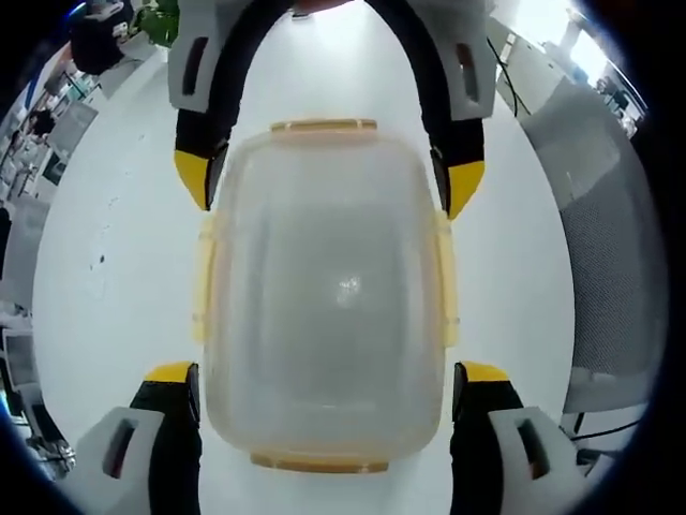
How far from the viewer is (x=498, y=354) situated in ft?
0.475

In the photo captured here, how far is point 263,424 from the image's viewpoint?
5.32 inches

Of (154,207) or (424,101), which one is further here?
(154,207)

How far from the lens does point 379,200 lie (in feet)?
0.586

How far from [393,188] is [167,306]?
0.227 m

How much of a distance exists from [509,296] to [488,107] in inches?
6.42

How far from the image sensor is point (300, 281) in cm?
16.7

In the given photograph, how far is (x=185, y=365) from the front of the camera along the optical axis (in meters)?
0.081

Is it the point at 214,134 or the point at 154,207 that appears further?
the point at 154,207

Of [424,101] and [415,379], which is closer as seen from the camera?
[424,101]

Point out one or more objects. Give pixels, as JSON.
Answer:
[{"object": "white counter", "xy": [97, 268]}]

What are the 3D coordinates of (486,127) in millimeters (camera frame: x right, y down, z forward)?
(193, -171, 208)

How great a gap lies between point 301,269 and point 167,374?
11.8 cm

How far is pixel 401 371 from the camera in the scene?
5.81 inches

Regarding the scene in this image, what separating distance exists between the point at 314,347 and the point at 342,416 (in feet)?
0.191

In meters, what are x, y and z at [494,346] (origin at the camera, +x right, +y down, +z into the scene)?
(0.133, 0.072, 0.147)

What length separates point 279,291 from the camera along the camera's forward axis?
0.165 m

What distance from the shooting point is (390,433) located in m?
0.131
